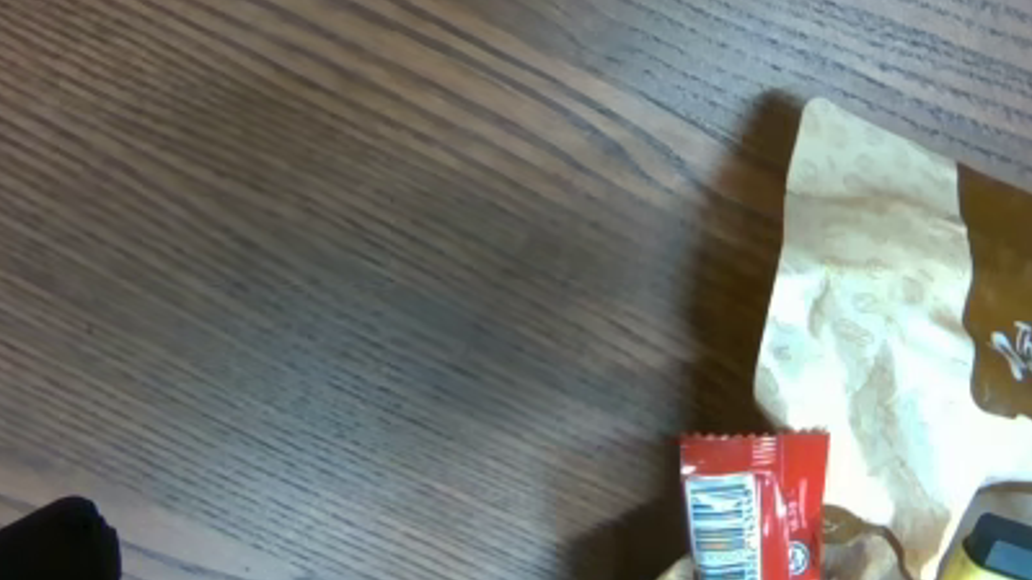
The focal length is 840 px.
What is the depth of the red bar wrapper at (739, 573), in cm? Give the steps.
True size ~ 2.8 cm
Edges: (697, 573), (818, 573)
Size in pixels = 818 - 697 = 121 px
Depth = focal length * true size / size in pixels = 840 * 2.8 / 121 = 19.4 cm
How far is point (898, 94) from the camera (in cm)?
21.6
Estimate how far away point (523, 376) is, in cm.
22.9
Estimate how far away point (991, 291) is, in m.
0.187
